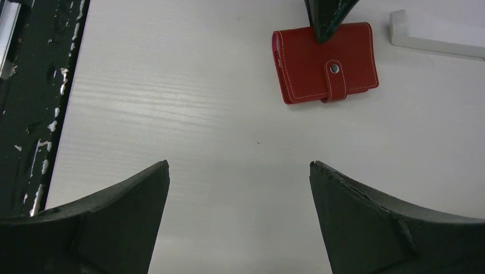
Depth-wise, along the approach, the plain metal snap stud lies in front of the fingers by 13.0 cm.
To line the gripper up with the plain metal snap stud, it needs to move 9.5 cm to the right.
